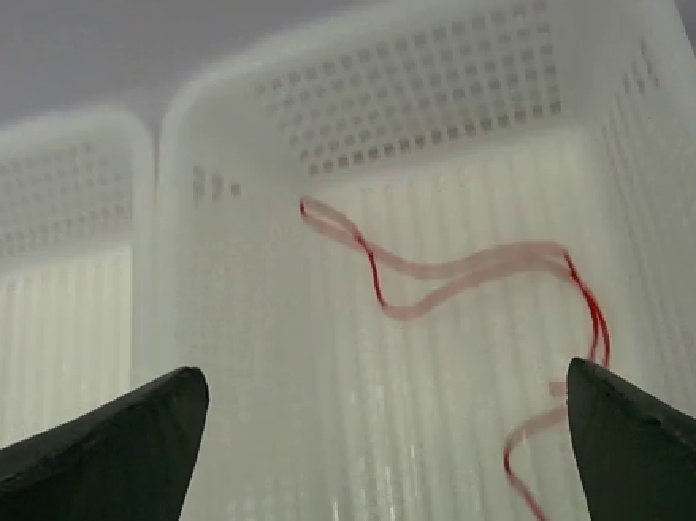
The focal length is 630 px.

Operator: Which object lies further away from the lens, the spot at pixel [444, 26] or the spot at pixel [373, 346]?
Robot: the spot at pixel [373, 346]
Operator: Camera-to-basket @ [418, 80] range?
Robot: about 34.2 centimetres
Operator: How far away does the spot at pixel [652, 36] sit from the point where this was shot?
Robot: about 27.2 centimetres
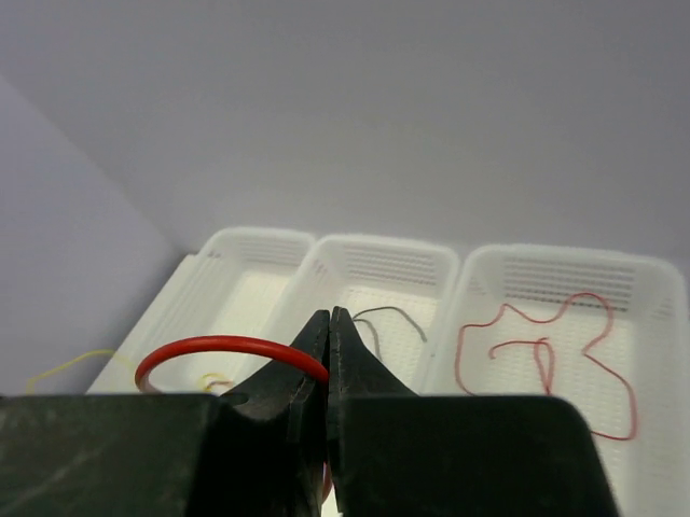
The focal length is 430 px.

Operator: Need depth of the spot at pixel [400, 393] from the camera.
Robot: about 7.8 centimetres
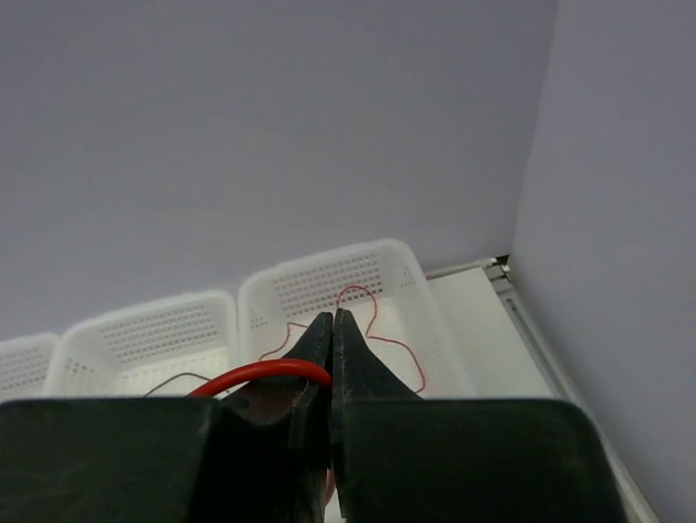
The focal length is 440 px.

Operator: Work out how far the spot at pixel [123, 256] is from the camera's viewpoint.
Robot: about 57.6 centimetres
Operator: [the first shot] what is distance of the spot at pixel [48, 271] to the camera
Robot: about 48.0 centimetres
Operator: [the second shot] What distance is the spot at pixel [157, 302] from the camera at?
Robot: about 97.7 centimetres
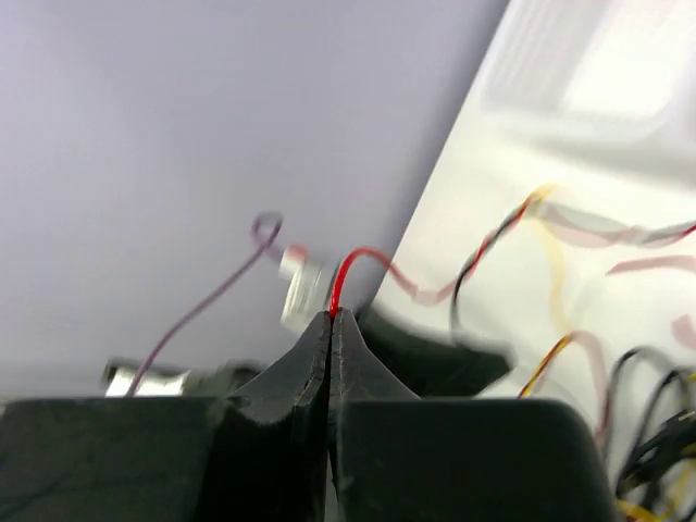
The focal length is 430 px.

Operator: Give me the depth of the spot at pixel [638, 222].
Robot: about 41.2 centimetres
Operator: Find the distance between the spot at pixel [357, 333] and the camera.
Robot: about 11.8 centimetres
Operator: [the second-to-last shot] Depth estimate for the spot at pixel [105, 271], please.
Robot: about 58.7 centimetres
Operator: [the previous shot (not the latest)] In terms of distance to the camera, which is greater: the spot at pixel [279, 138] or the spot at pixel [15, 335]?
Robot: the spot at pixel [15, 335]
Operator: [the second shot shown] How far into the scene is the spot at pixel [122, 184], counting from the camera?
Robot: about 92.3 centimetres
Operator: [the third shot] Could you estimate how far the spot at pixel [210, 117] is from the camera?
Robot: about 46.9 centimetres
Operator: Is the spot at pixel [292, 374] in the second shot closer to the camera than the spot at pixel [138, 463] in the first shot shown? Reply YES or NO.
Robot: YES
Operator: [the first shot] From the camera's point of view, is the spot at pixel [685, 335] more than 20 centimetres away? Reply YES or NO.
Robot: YES
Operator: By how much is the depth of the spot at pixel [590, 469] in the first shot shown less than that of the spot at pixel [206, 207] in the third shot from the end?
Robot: 73.9 centimetres
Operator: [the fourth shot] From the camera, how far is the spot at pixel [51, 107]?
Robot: about 59.4 centimetres
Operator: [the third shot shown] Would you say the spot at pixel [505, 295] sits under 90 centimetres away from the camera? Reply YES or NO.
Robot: YES
